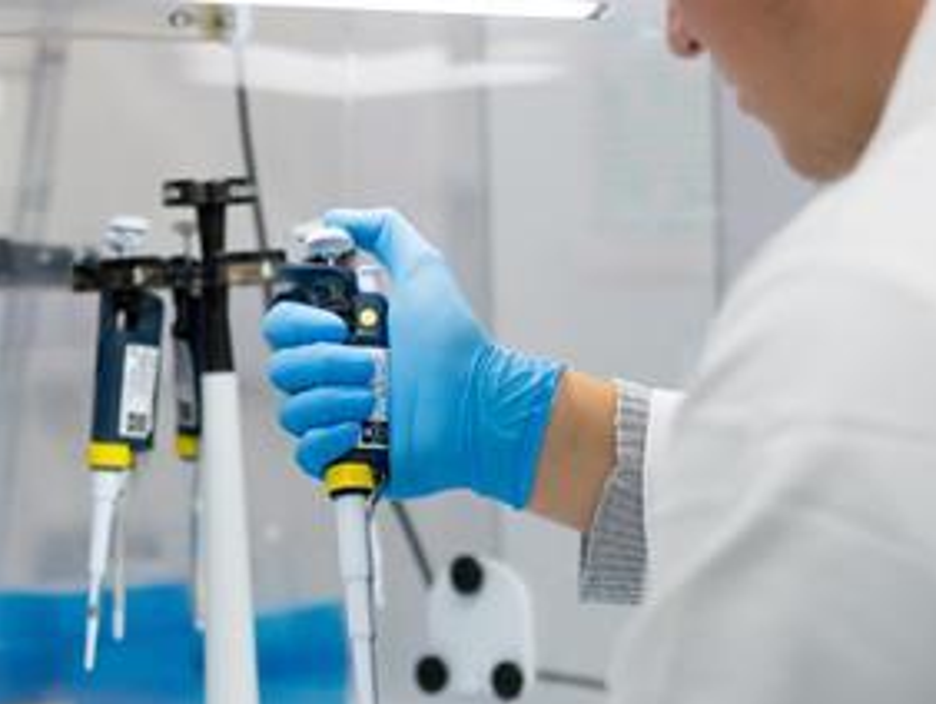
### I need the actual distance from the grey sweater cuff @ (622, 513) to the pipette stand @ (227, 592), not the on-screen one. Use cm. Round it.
about 27 centimetres

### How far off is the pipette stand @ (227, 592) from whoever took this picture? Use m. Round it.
about 1.65 metres

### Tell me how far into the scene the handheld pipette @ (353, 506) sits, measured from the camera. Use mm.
about 1386 millimetres

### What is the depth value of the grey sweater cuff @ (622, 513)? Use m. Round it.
about 1.46 metres

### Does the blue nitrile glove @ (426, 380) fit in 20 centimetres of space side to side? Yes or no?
yes

